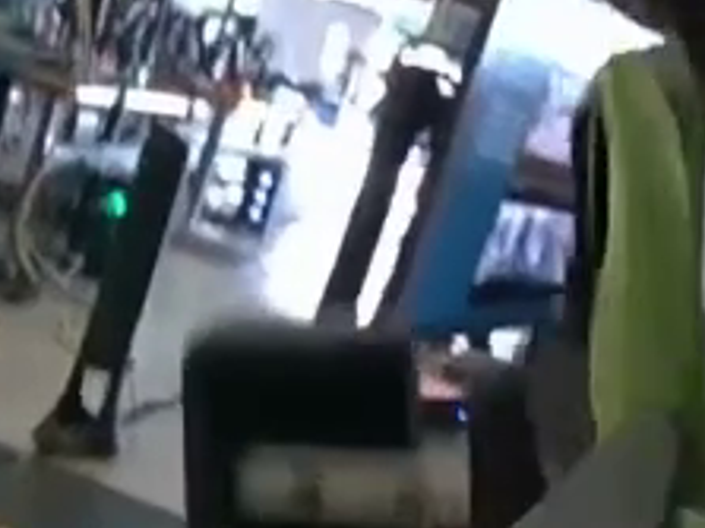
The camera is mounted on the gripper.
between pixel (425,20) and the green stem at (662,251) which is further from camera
Pixel (425,20)
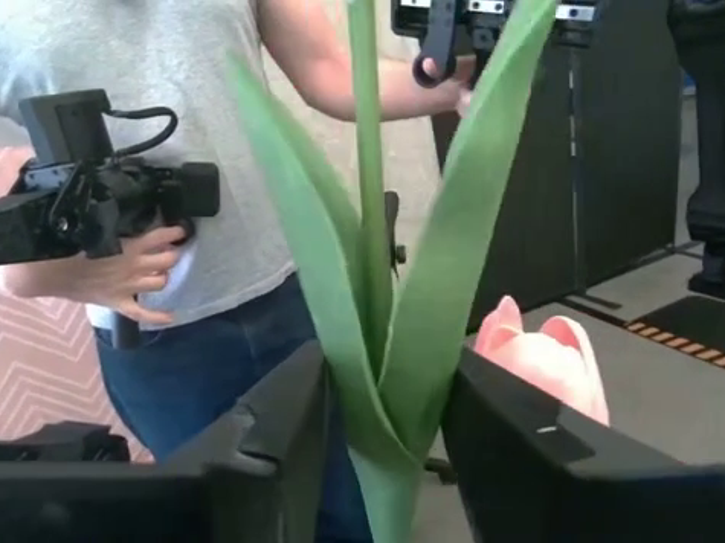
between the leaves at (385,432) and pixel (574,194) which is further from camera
Pixel (574,194)
